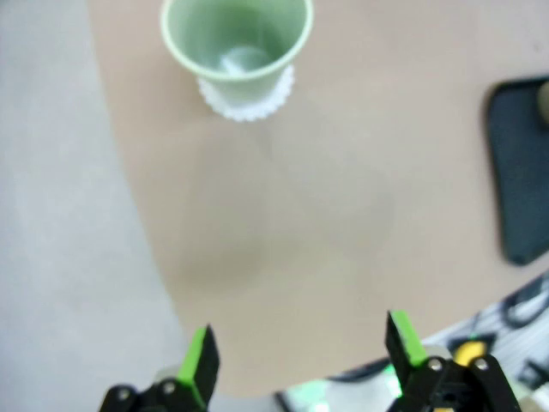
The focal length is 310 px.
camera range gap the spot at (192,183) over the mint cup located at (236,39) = 62 mm
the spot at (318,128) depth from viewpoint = 298 mm
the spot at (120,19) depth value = 265 mm
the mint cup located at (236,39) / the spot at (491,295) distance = 439 mm
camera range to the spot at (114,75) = 275 mm
